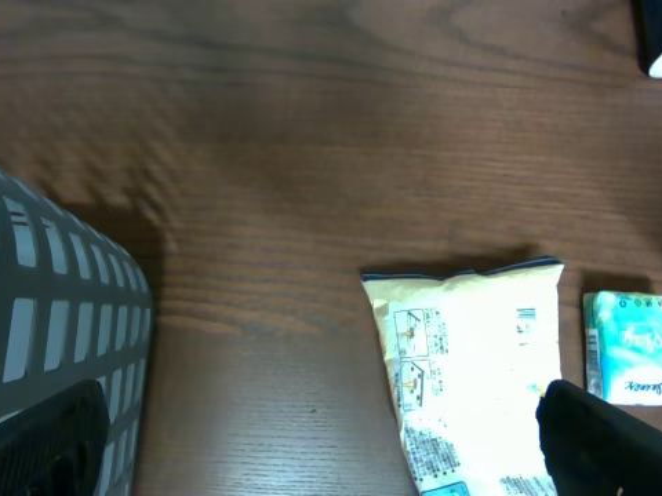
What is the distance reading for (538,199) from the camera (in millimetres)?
343

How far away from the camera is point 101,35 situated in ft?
1.151

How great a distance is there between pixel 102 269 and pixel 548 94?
13.46 inches

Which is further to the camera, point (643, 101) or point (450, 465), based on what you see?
point (643, 101)

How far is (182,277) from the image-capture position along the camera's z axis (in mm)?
325

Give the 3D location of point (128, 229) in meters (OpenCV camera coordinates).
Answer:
(-0.151, -0.014, 0.328)

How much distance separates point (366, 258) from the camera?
0.332 m

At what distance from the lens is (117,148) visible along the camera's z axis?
0.338m

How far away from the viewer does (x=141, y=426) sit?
310 mm

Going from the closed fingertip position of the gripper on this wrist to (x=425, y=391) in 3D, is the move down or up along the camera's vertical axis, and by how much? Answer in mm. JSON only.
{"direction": "down", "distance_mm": 56}

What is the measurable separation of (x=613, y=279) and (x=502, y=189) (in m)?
0.104

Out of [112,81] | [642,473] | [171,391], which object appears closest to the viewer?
[642,473]

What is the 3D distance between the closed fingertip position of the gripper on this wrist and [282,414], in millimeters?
236

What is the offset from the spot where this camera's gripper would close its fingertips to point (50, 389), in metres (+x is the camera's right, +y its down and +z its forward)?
(-0.103, 0.020, 0.070)

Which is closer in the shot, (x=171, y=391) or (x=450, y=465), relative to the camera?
(x=450, y=465)

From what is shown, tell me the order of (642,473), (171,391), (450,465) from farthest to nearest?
1. (171,391)
2. (450,465)
3. (642,473)

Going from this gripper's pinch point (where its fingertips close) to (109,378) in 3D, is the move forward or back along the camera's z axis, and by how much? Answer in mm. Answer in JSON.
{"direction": "forward", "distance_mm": 135}

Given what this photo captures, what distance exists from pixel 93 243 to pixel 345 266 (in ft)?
0.559

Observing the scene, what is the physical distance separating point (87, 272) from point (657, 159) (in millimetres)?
401

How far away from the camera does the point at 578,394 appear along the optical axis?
0.273 ft

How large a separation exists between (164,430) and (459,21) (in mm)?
385

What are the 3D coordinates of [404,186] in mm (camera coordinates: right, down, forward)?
(55, -46, 341)

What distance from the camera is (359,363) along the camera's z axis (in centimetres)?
32.0

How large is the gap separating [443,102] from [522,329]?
18.1 cm

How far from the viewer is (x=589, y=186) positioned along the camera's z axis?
345 millimetres

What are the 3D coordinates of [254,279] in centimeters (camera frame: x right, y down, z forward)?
(-5.6, 2.3, 32.7)

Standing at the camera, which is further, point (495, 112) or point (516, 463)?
point (495, 112)
